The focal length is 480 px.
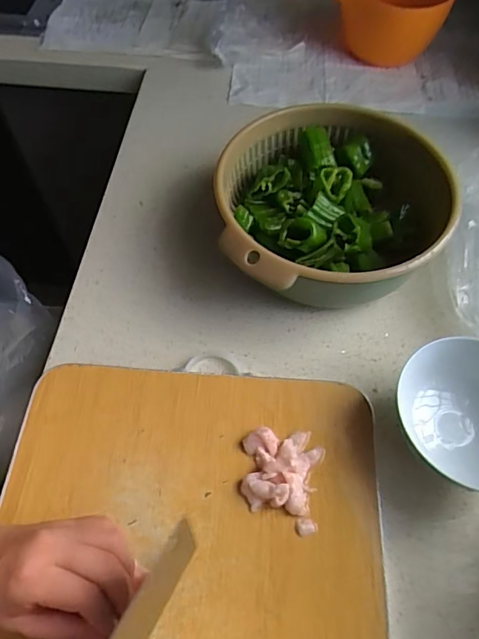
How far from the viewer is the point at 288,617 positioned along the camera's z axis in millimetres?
344

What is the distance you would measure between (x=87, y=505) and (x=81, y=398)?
0.092 metres

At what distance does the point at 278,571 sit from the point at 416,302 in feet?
0.954

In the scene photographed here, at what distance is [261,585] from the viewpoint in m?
0.353

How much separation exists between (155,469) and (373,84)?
60.6 cm

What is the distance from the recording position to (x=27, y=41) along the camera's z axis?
0.736 m

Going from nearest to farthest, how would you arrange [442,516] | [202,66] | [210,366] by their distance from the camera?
[442,516] → [210,366] → [202,66]

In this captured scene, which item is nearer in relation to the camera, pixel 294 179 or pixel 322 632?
pixel 322 632

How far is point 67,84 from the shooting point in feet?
2.489

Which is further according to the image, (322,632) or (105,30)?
(105,30)

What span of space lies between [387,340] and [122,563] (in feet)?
1.010

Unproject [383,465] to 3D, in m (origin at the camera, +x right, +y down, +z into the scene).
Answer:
(0.122, 0.123, 0.409)

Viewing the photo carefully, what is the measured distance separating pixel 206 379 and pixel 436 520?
222 mm

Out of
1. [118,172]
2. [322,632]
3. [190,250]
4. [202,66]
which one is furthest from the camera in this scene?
[202,66]

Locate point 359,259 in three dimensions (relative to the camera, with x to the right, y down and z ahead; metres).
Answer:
(0.123, -0.062, 0.495)

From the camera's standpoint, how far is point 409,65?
2.363 feet

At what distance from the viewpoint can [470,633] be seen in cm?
35.2

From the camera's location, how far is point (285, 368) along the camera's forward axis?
0.460 metres

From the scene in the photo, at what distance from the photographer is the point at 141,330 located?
482mm

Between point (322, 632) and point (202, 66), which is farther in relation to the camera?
point (202, 66)

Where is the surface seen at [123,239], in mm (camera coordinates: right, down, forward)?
(-130, -90, 541)

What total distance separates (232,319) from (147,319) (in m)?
0.086

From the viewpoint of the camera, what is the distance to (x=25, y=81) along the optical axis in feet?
2.509
